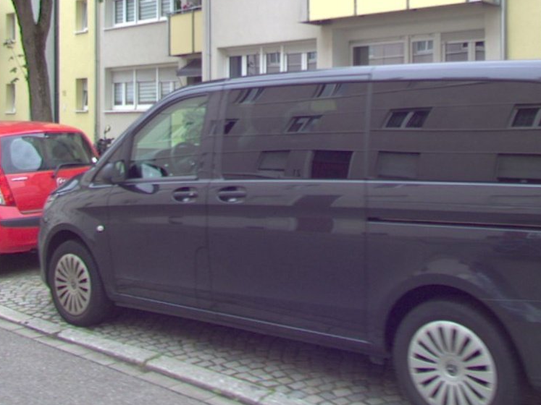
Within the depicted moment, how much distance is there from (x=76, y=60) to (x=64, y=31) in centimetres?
123

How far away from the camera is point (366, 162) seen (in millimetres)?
3874

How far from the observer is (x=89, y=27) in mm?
24681

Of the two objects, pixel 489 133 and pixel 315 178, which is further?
pixel 315 178

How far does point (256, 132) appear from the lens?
647 cm

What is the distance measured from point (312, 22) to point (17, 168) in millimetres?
8809

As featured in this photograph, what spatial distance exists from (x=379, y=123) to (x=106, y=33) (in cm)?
2168

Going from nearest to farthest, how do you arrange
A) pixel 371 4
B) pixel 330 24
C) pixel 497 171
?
1. pixel 497 171
2. pixel 371 4
3. pixel 330 24

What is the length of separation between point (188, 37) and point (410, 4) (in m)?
9.31

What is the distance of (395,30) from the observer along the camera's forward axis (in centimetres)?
1447

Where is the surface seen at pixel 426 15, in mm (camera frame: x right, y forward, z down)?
(2983, 13402, -3436)

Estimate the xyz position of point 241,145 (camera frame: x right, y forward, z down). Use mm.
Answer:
(-258, 6565, -514)

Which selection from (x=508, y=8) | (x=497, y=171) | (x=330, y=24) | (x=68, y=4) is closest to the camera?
(x=497, y=171)

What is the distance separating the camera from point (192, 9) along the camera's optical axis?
20364mm

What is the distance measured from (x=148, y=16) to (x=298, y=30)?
9.38m

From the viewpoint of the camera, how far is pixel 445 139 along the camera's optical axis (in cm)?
365

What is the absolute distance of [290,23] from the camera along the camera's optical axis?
15.6 metres

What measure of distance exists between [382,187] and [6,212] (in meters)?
4.59

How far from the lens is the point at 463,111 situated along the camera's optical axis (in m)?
3.46

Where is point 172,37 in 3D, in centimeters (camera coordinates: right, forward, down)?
(-290, 2107, -475)

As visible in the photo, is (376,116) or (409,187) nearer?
(409,187)

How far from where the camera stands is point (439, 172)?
3591mm

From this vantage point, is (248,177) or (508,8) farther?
(508,8)
